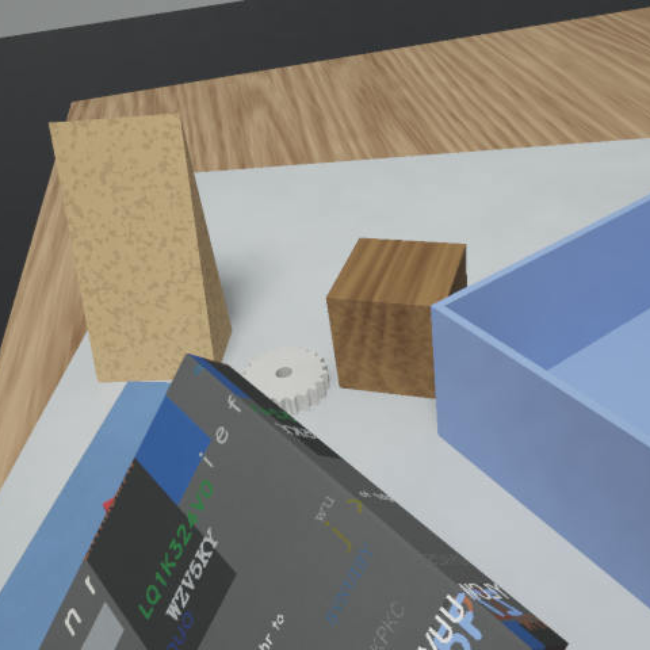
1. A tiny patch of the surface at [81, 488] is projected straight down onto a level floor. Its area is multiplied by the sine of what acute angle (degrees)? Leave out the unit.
90
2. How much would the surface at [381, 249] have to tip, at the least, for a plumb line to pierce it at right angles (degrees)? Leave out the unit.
0
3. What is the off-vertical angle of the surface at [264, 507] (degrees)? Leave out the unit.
44
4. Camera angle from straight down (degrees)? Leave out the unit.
55
